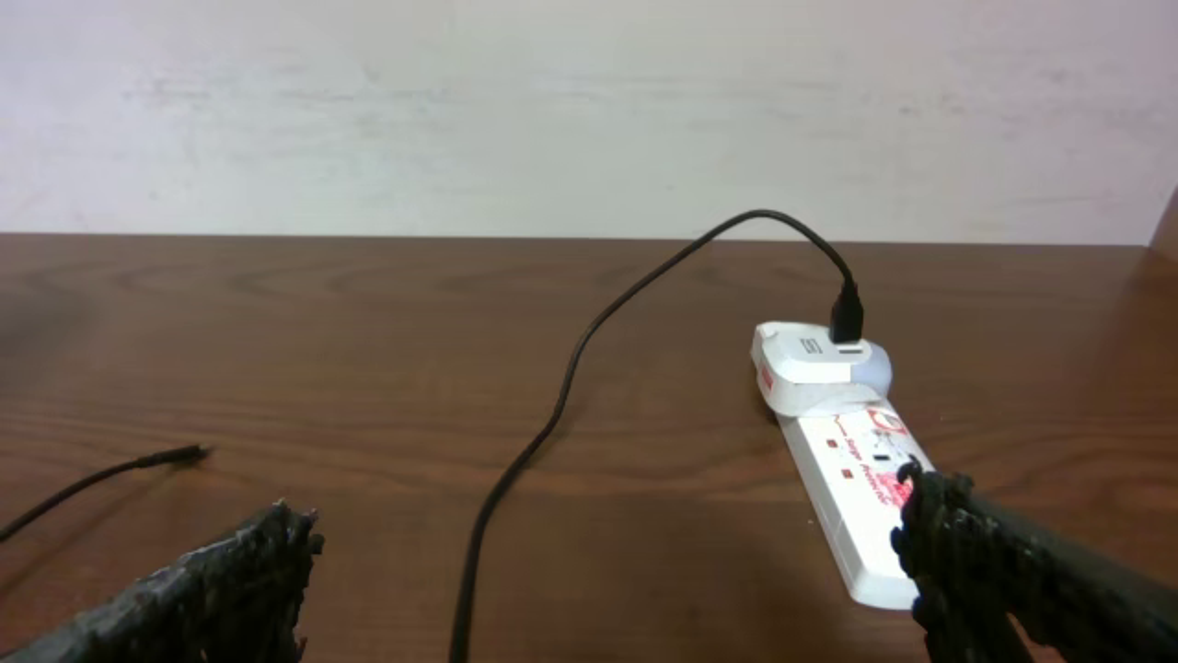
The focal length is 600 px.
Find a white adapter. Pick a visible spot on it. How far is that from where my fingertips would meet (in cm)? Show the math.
Where the fingertips would meet: pixel (582, 548), depth ~ 9.5 cm
White adapter: pixel (823, 380), depth ~ 32.4 cm
Forward = object depth - fingertip depth = 32.4 - 9.5 = 22.9 cm
Right of the fingertips ~ 13.1 cm
Down from the fingertips ~ -0.7 cm
Straight-line distance = sqrt(forward**2 + right**2 + down**2) = sqrt(22.9**2 + 13.1**2 + (-0.7)**2) = 26.4 cm
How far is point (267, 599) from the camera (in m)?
0.084
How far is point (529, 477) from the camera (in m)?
0.332
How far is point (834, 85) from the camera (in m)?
0.535
